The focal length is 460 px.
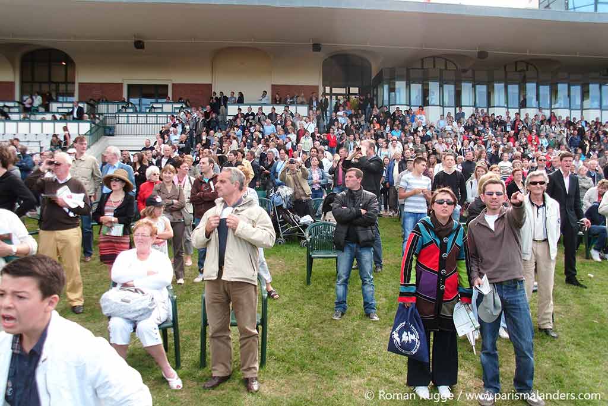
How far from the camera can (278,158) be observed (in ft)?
39.3

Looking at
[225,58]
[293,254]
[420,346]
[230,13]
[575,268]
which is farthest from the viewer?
[225,58]

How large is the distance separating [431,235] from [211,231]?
1961 mm

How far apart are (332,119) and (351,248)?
49.5ft

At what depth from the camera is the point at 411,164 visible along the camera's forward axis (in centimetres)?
875

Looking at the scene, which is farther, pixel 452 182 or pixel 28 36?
pixel 28 36

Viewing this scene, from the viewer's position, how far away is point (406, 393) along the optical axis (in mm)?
4297

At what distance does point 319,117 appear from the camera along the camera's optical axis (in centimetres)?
2123

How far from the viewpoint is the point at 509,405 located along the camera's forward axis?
13.4ft

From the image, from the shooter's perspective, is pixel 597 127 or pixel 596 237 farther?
pixel 597 127

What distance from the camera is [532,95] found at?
85.5 feet

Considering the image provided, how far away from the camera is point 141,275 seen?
447 cm

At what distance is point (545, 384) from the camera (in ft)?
14.9

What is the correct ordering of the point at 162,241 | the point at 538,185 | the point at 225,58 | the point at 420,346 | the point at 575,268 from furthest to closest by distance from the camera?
the point at 225,58
the point at 575,268
the point at 162,241
the point at 538,185
the point at 420,346

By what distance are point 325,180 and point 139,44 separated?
16874 mm

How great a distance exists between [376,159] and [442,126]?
1514cm

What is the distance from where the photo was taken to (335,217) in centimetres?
581

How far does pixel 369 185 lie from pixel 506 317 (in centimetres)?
405

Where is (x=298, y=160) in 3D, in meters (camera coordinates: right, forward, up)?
(-0.13, 10.57, 0.97)

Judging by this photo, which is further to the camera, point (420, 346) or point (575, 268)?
point (575, 268)

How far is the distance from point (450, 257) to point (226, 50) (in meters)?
24.1

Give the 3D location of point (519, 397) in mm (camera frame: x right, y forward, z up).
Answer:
(1926, 4156, -1745)

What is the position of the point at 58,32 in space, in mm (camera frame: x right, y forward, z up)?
(-11885, 22484, 8235)
